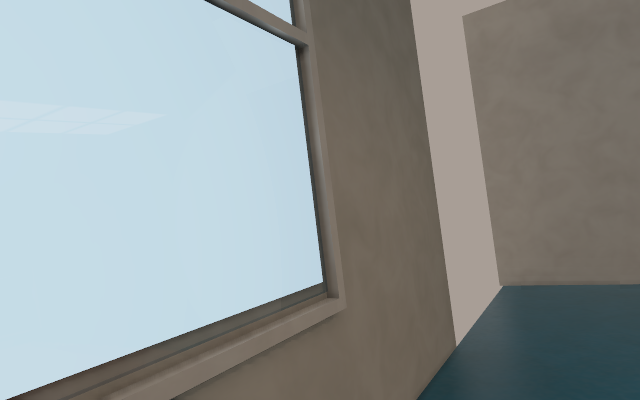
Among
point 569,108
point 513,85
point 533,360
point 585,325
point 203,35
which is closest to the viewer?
point 203,35

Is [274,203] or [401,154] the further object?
[401,154]

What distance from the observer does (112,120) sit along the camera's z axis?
1.15 m

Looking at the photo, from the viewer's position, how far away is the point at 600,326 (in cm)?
373.9

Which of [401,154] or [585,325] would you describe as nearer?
[401,154]

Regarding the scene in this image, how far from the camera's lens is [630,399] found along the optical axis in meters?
2.43

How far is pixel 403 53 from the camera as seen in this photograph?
344.8 centimetres

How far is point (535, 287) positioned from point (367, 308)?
4.27 m

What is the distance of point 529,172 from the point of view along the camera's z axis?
570.9 centimetres

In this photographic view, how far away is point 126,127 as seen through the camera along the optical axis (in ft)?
3.89

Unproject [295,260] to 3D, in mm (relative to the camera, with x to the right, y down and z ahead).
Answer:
(-108, 268, 1785)

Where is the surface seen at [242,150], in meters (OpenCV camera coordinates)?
(-0.305, -0.195, 1.588)

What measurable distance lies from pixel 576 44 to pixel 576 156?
4.879ft

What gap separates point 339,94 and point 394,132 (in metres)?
0.81

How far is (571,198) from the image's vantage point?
5445 mm

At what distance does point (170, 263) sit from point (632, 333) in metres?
3.97

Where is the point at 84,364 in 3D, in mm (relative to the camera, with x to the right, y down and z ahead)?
(-589, 411, 1008)

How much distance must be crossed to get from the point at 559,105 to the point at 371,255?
4529mm

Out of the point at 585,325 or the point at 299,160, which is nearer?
the point at 299,160

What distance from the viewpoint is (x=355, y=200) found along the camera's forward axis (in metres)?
2.38

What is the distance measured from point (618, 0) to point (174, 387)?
653.7 centimetres

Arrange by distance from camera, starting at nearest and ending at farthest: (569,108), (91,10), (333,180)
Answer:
(91,10) → (333,180) → (569,108)

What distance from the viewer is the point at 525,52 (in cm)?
569.6
